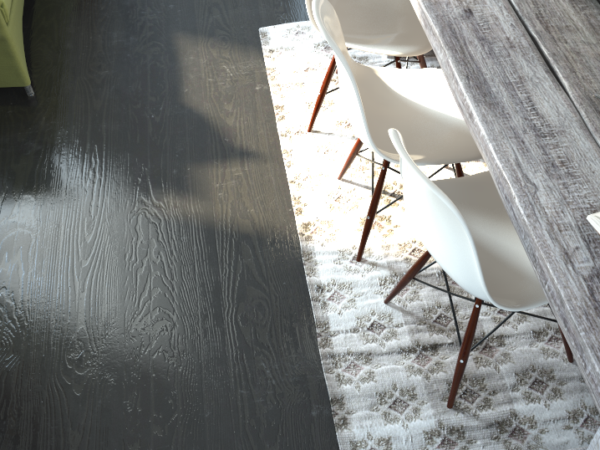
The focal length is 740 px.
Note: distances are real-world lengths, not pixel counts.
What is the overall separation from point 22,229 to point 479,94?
164cm

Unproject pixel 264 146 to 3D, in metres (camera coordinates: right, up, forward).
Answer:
(-0.14, 0.30, 2.81)

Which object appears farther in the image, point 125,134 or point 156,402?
point 125,134

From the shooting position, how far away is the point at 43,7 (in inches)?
140

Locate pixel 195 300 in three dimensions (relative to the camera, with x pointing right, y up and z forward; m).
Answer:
(-0.33, -0.24, 2.32)

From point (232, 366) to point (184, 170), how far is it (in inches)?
34.6

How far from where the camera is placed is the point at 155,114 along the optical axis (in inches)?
117

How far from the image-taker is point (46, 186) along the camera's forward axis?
2.70 m

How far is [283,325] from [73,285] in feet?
2.32

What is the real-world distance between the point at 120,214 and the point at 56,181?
1.05ft

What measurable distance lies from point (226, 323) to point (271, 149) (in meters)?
0.80

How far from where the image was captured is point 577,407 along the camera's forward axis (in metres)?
2.04

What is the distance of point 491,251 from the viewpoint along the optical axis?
75.1 inches

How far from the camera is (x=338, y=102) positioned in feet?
9.74

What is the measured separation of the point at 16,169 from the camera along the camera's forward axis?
277 cm

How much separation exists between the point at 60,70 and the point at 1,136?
457 millimetres

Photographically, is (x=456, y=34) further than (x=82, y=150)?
No

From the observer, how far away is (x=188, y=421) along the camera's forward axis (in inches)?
80.3

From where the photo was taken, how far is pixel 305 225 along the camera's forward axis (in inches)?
99.3

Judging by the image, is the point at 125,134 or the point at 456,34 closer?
the point at 456,34

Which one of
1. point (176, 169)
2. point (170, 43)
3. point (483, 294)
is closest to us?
point (483, 294)

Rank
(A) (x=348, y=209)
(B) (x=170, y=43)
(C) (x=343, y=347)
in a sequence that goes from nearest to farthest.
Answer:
(C) (x=343, y=347) → (A) (x=348, y=209) → (B) (x=170, y=43)

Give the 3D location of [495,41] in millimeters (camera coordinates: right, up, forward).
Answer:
(485, 455, 1866)
